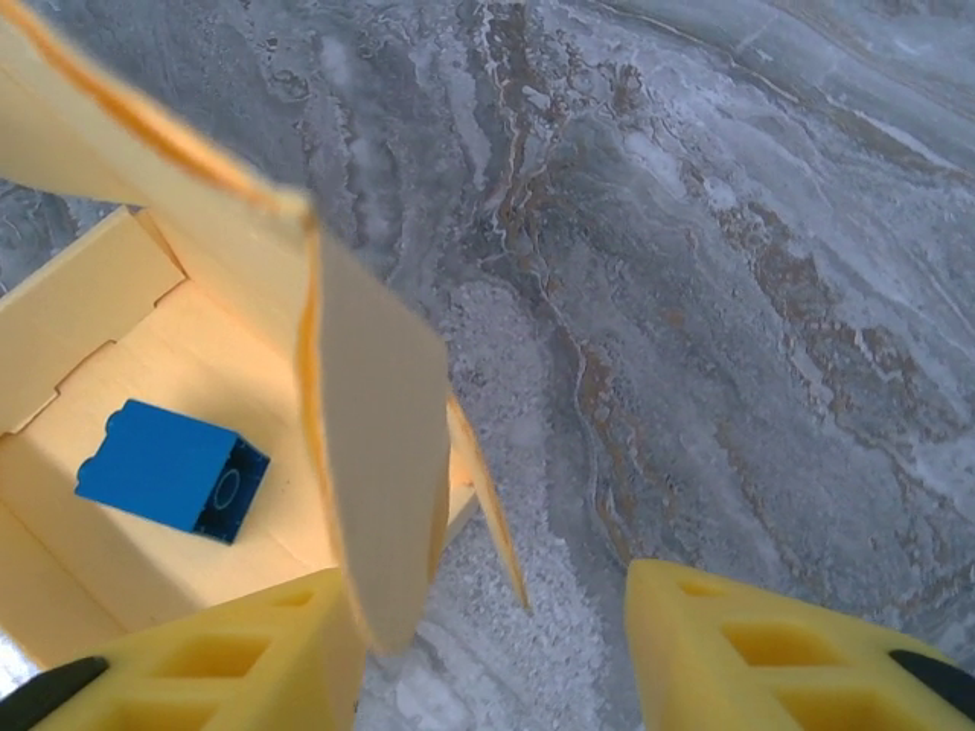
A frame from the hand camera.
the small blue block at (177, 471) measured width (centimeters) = 3
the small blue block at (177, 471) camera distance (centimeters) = 18
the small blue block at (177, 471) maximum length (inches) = 2
